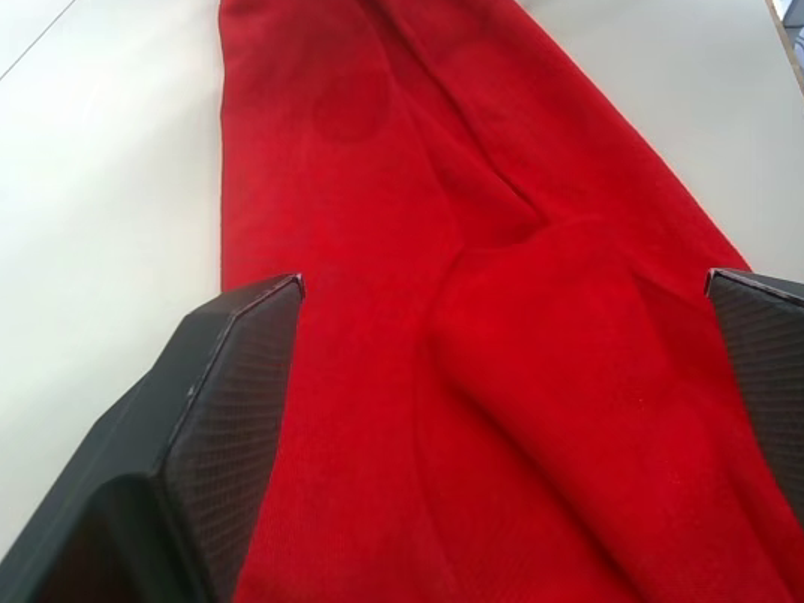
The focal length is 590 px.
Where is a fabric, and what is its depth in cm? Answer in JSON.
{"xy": [515, 427], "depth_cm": 16.8}
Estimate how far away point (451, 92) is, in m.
0.273
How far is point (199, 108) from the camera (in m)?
0.291
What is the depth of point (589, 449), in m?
0.162
